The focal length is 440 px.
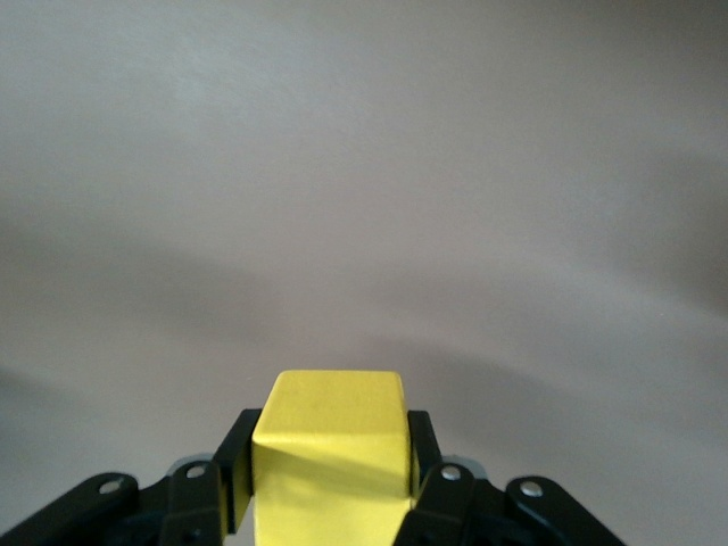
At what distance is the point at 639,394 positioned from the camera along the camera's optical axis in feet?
1.124

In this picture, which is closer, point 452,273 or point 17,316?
point 452,273

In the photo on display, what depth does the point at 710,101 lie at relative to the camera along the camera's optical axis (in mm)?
294

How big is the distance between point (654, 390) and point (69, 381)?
47.3 cm

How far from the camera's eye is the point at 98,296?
1.130 ft

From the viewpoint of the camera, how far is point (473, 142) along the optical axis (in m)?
0.307

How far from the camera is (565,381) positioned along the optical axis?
1.125 ft

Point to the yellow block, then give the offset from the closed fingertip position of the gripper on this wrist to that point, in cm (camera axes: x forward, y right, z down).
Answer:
(330,449), offset (-3.0, 0.0, -0.7)

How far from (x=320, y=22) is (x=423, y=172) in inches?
4.81

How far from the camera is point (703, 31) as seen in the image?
0.285m

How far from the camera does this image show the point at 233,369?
1.157ft

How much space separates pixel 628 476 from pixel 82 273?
0.468 metres

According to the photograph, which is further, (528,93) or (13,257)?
(13,257)

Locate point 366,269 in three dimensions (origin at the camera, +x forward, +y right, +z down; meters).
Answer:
(0.330, 0.000, -0.004)

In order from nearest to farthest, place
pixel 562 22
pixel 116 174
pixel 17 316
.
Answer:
pixel 562 22 < pixel 116 174 < pixel 17 316

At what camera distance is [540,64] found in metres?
0.294

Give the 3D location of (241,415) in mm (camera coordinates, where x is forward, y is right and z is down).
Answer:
(148, -42, 47)

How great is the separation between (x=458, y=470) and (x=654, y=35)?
1.040ft
